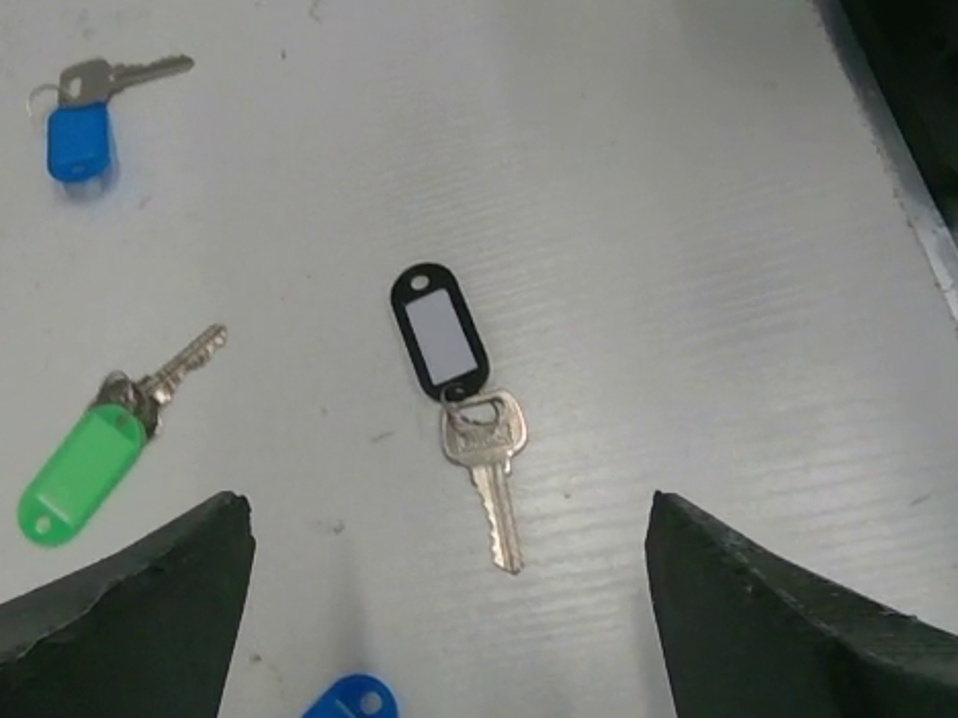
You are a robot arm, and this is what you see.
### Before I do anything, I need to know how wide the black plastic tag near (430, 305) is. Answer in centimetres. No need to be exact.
2 centimetres

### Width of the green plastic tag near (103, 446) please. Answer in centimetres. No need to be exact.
2 centimetres

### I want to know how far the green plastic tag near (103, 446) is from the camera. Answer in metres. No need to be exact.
0.25 metres

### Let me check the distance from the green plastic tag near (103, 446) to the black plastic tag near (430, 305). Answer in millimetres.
111 millimetres

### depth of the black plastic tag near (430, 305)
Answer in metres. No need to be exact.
0.25 metres

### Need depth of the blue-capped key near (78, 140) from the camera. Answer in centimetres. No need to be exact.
29 centimetres

